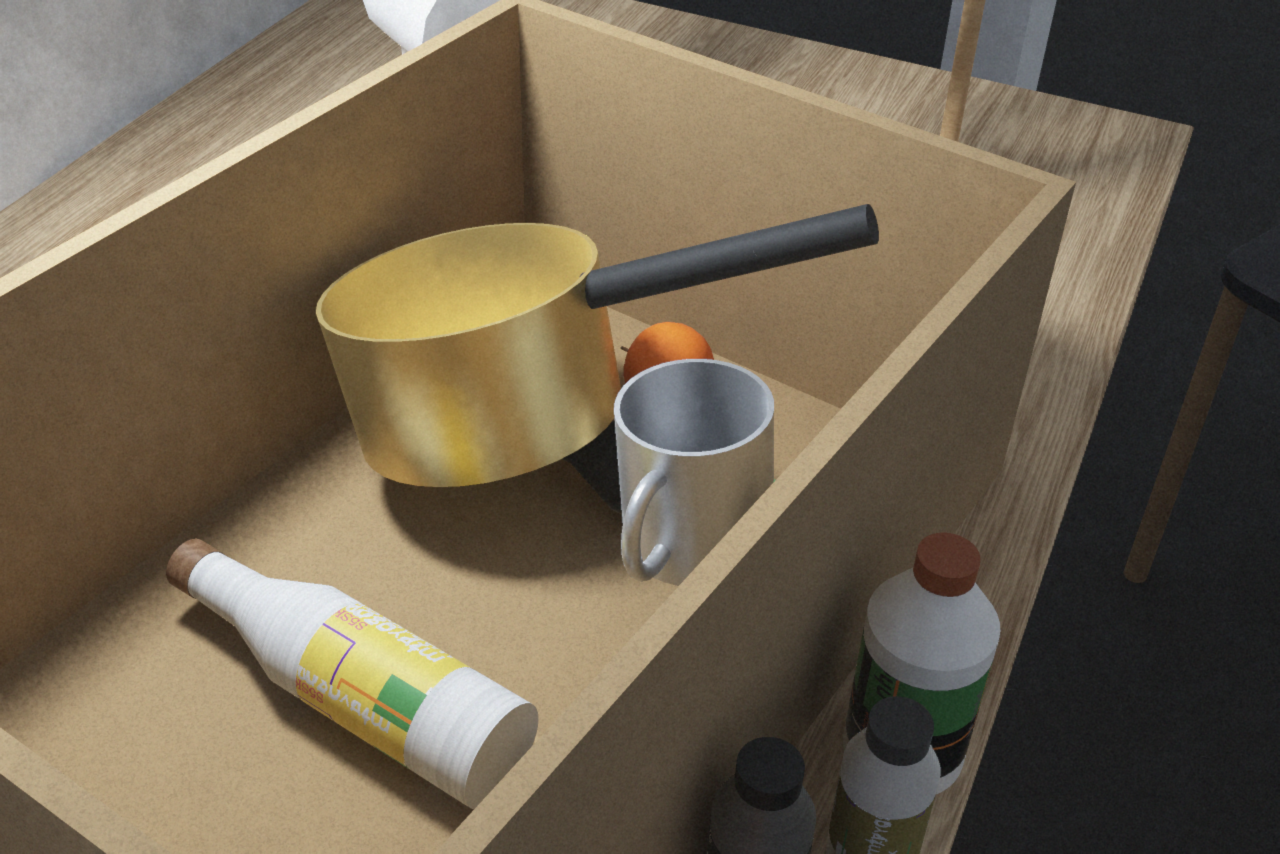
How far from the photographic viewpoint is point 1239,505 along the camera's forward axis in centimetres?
190.0

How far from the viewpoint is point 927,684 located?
71.1 centimetres

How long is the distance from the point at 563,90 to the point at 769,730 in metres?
0.474

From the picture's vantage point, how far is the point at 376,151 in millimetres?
914

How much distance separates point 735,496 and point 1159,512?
110.5 centimetres

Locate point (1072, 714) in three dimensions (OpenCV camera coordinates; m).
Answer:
(0.483, 0.321, 1.637)

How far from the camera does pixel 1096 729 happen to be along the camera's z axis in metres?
1.623

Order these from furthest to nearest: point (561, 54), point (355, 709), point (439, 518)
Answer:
point (561, 54)
point (439, 518)
point (355, 709)

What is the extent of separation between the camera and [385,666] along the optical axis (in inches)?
29.57

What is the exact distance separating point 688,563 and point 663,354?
20.8 centimetres

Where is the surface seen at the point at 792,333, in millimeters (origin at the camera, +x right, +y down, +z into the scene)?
(103, -63, 994)

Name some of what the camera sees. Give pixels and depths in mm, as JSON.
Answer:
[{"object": "mug", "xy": [689, 481], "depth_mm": 749}]

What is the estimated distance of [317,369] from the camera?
0.951 m

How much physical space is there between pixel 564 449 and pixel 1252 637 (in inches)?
46.87

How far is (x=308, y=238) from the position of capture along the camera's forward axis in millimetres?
892

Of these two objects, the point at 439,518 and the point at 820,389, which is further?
the point at 820,389

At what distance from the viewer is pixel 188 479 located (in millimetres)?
887

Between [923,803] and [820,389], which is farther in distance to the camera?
[820,389]
